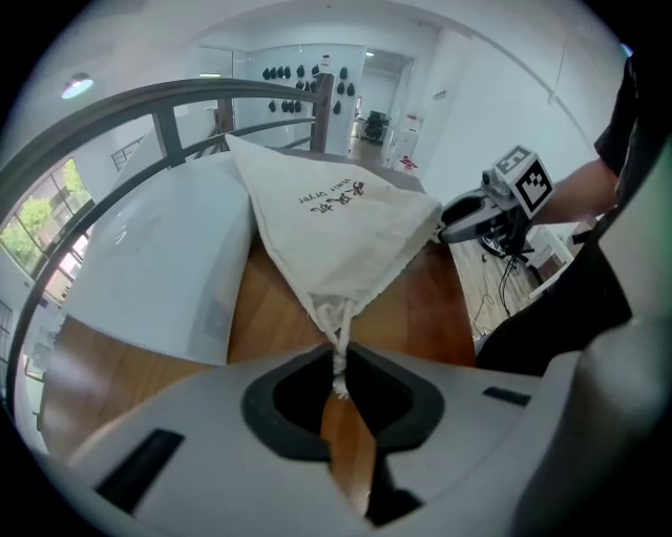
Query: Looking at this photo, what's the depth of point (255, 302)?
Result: 0.142 m
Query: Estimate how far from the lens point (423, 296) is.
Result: 0.175 m
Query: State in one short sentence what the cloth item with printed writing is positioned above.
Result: The cloth bag is above a brown wooden surface.
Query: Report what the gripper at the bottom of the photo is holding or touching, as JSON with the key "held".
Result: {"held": "drawstring cord"}
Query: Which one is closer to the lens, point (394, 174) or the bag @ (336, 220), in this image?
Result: the bag @ (336, 220)
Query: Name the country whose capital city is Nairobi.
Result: Kenya
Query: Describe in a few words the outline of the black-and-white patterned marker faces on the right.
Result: Square
